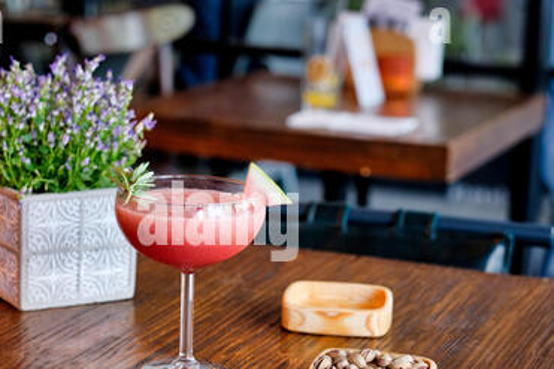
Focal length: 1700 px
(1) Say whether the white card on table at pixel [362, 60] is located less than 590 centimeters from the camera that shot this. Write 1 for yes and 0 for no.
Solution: 1
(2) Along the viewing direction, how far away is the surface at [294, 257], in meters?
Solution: 1.613
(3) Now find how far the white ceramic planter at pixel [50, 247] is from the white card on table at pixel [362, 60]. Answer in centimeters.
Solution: 119.9
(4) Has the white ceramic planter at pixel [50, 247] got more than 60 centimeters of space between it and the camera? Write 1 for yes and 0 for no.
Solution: 1
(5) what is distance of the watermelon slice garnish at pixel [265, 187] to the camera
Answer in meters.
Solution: 1.328
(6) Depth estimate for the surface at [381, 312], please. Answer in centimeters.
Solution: 137.9
